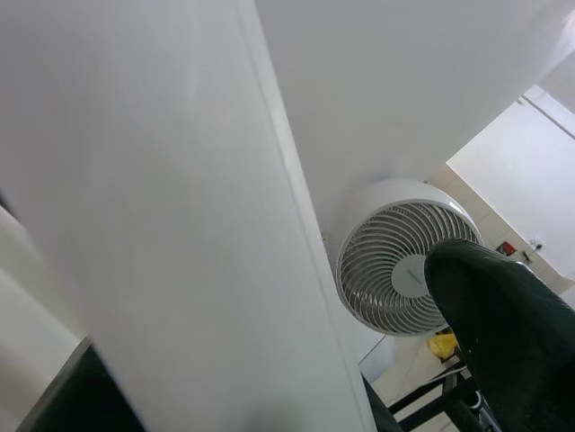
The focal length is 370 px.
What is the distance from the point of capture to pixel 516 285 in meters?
0.068

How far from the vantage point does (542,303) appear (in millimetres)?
64

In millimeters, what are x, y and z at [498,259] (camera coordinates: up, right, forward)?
(-9, 44, 76)

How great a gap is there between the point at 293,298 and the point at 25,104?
0.152 feet

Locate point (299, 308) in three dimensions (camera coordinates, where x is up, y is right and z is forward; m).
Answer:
(-0.015, 0.001, 0.061)

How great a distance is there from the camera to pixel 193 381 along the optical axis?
5.9cm

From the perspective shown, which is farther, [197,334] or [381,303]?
[381,303]

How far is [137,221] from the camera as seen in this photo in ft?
0.168

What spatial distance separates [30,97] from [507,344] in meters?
0.087

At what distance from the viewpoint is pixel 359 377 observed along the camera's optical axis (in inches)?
2.62

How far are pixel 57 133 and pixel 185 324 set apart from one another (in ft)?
0.106

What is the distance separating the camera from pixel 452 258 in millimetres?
86

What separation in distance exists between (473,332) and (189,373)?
60mm

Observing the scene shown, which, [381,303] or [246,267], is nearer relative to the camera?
[246,267]

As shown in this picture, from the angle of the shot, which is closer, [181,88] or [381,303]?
[181,88]

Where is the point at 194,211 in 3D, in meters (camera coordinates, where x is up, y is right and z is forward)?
(0.001, -0.014, 0.052)

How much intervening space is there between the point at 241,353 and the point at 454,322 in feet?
0.183

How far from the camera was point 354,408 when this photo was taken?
6.5 centimetres

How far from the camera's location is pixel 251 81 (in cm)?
5.4

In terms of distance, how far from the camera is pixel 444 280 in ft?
0.296
